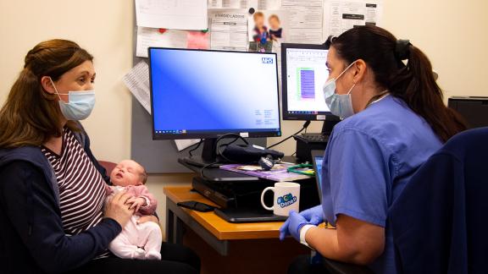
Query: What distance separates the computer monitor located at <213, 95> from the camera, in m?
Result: The camera is 3.214 metres from the computer monitor located at <213, 95>.
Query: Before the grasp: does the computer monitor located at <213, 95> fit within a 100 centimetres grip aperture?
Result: Yes.
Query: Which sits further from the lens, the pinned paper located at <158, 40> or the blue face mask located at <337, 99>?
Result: That would be the pinned paper.
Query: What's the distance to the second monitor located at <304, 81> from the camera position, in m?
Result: The camera is 3.381 metres from the second monitor located at <304, 81>.
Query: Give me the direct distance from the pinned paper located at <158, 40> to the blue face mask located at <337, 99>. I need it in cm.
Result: approx 102.8 centimetres
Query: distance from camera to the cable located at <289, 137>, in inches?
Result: 144.3 inches, roughly.
